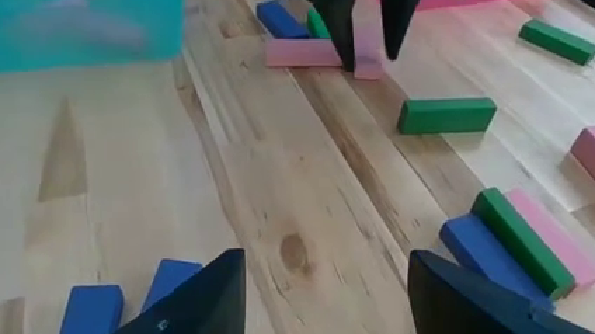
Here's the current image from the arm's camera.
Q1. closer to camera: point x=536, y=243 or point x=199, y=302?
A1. point x=199, y=302

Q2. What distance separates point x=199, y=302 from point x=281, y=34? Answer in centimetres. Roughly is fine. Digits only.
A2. 40

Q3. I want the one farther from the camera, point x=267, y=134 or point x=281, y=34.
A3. point x=281, y=34

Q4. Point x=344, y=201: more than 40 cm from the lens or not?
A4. nope

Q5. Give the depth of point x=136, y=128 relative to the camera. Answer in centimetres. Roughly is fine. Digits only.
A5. 35

